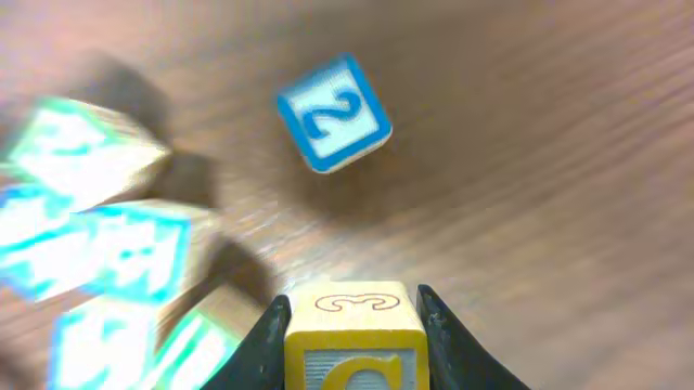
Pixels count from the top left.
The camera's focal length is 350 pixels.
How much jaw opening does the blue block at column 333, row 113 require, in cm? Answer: 3.1cm
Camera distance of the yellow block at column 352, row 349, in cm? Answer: 7.3cm
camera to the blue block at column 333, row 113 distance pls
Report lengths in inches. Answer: 4.6in
